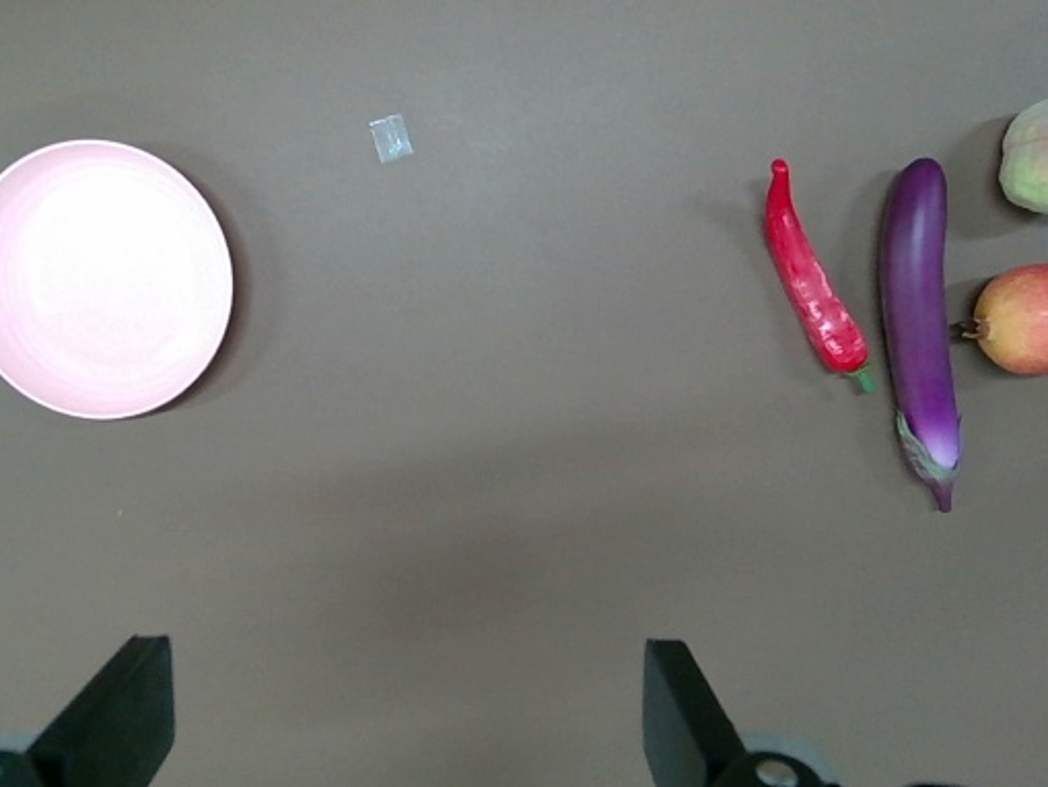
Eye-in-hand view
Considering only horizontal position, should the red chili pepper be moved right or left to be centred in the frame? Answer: Left.
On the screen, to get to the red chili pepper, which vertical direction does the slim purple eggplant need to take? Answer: Down.
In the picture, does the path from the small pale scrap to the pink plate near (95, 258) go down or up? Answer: Down.
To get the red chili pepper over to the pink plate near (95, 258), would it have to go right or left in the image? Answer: Left.
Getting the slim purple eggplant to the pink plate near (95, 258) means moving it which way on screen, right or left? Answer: Left.
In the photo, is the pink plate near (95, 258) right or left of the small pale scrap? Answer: Left.
